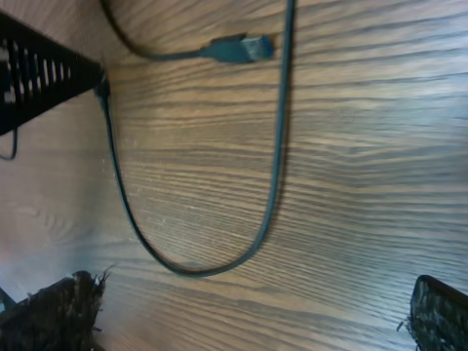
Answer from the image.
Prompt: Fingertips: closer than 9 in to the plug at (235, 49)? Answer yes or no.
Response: Yes.

